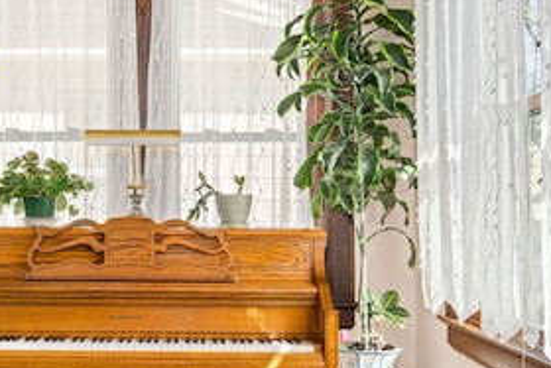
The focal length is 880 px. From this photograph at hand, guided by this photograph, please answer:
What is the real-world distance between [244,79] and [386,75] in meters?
0.73

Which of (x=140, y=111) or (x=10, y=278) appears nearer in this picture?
(x=10, y=278)

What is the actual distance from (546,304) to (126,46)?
2.45m

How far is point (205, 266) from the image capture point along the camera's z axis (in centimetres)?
349

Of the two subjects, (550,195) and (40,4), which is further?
(40,4)

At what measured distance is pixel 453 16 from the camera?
3.31 m

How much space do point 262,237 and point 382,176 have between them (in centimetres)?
61

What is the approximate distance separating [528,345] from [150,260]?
1.50 meters

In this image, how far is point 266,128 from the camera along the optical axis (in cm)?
418

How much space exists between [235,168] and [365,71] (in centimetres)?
77

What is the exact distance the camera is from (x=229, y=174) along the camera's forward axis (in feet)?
13.7

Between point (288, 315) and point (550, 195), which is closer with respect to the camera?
point (550, 195)

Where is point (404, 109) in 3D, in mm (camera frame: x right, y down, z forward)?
(531, -310, 3819)

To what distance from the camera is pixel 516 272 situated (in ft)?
8.89

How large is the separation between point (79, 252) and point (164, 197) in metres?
0.74

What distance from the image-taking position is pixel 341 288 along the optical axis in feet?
14.0

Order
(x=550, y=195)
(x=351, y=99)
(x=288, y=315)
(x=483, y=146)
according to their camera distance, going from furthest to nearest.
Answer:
1. (x=351, y=99)
2. (x=288, y=315)
3. (x=483, y=146)
4. (x=550, y=195)

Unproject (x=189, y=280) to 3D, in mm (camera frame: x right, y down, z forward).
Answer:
(-338, 380, 3454)

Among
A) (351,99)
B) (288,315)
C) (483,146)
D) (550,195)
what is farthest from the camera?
(351,99)

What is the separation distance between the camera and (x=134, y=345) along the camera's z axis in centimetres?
327

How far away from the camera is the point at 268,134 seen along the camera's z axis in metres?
4.18

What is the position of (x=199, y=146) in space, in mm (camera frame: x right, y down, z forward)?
(-359, -176, 4159)

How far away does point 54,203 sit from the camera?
12.0 ft
